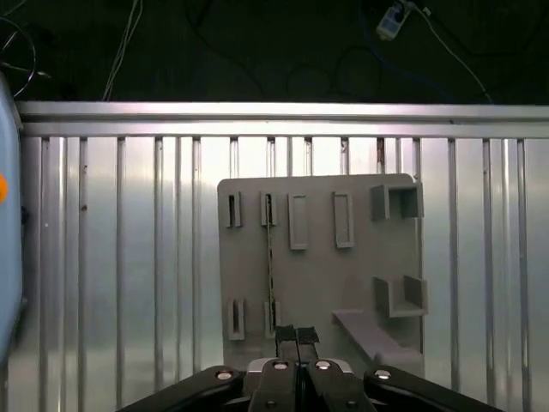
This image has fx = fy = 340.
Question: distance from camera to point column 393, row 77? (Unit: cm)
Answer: Roughly 119.3cm

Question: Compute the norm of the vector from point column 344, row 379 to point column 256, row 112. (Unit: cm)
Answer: Roughly 30.2cm

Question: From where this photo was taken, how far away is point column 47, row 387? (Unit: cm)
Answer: Roughly 34.6cm

